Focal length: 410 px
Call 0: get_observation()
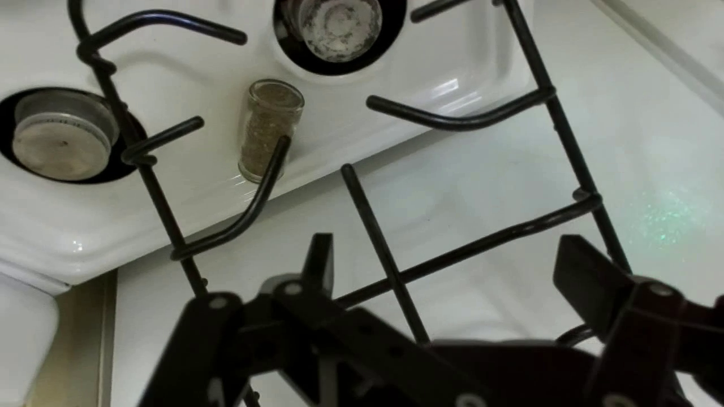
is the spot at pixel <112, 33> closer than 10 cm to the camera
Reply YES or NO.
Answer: NO.
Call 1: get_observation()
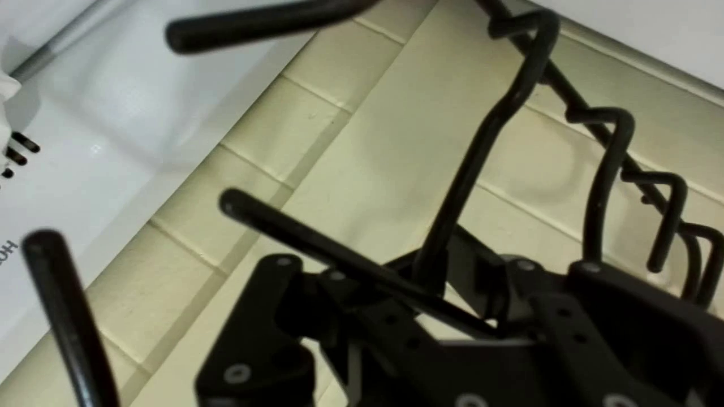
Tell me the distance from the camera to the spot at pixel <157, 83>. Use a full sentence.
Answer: The spot at pixel <157, 83> is at a depth of 30.2 cm.
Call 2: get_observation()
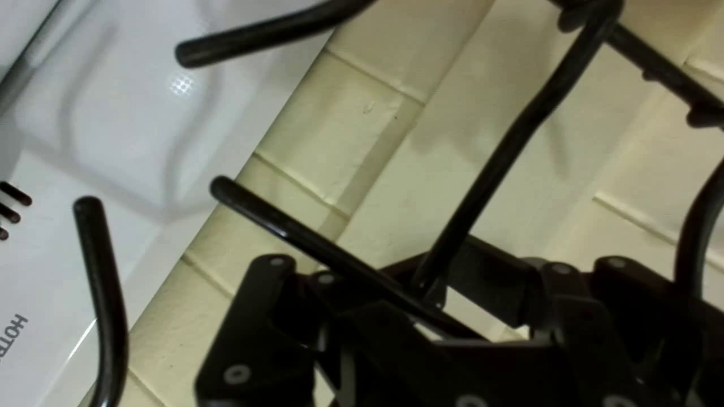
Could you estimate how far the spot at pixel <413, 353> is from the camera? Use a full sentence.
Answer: The spot at pixel <413, 353> sits 8.3 cm from the camera.
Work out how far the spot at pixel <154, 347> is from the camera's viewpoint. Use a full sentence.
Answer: Measured from the camera, the spot at pixel <154, 347> is 27.3 cm away.
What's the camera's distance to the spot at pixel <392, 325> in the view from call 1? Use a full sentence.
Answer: The spot at pixel <392, 325> in the view from call 1 lies at roughly 9.6 cm from the camera.
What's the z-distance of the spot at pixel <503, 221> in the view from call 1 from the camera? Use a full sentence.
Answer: The spot at pixel <503, 221> in the view from call 1 appears at a camera distance of 31.6 cm.
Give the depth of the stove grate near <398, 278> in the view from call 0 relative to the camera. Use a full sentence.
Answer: The stove grate near <398, 278> in the view from call 0 appears at a camera distance of 21.5 cm.
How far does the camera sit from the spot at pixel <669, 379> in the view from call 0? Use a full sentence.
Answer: The camera is separated from the spot at pixel <669, 379> in the view from call 0 by 7.5 cm.
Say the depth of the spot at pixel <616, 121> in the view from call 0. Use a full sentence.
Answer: The distance from the camera to the spot at pixel <616, 121> in the view from call 0 is 39.3 cm.
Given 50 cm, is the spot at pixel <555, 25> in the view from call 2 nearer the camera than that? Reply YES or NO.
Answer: YES.
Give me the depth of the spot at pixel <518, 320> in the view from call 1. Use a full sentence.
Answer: The spot at pixel <518, 320> in the view from call 1 is at a depth of 10.1 cm.
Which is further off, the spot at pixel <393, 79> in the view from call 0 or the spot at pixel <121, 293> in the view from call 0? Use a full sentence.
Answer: Between the spot at pixel <393, 79> in the view from call 0 and the spot at pixel <121, 293> in the view from call 0, the greater distance from the camera belongs to the spot at pixel <121, 293> in the view from call 0.
